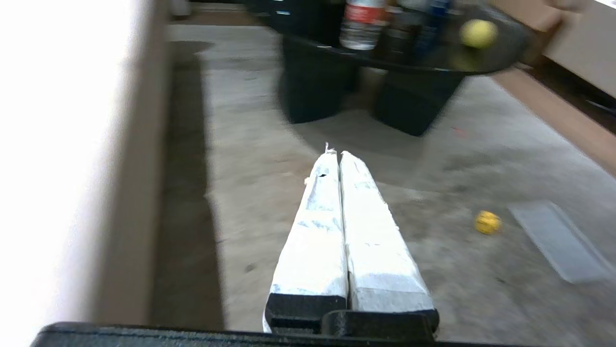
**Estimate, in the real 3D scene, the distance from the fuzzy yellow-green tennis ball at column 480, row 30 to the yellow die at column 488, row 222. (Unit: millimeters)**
Close to 530 millimetres.

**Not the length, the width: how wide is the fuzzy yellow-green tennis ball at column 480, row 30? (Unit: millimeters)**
Something like 88 millimetres.

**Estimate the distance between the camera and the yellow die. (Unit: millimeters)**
I'd say 910 millimetres.

